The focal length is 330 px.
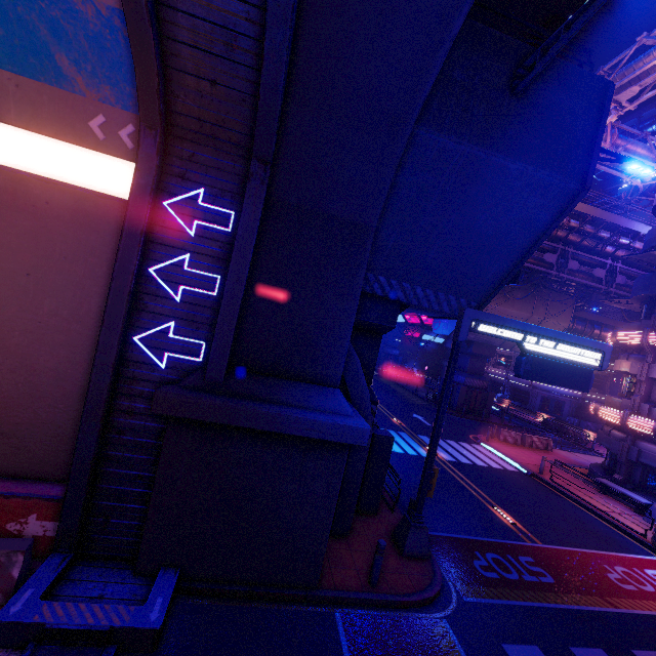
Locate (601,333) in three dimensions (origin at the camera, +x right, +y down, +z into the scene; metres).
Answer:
(28.78, 0.59, 34.56)

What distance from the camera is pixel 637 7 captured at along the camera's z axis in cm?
5572

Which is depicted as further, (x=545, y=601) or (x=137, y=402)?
(x=545, y=601)

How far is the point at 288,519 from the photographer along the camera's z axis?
721 cm

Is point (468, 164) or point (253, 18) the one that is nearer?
point (253, 18)

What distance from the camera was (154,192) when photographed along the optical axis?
6.56m

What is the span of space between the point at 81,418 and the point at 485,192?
10.5m

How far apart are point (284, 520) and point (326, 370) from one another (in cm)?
338

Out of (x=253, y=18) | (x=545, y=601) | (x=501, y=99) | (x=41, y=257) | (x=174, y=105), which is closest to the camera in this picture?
(x=253, y=18)

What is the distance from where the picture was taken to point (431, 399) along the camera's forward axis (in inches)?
1475

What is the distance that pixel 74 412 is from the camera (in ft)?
23.5

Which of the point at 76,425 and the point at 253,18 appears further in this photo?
the point at 76,425

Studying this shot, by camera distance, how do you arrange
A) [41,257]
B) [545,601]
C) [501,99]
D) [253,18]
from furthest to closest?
[545,601]
[501,99]
[41,257]
[253,18]

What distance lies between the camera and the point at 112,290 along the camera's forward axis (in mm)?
6477

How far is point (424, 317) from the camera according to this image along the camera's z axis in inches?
1588

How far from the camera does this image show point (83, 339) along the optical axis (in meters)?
7.12

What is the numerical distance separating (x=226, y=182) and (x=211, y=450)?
5.62 metres

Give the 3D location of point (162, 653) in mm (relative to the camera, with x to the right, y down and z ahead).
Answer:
(-2829, 5562, 5605)

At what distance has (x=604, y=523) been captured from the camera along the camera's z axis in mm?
14984

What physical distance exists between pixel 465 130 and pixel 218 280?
6578mm

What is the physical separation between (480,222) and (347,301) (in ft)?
14.9

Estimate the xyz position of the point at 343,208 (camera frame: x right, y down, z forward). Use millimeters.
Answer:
(357, -2685, 7375)

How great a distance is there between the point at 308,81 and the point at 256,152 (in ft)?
5.12
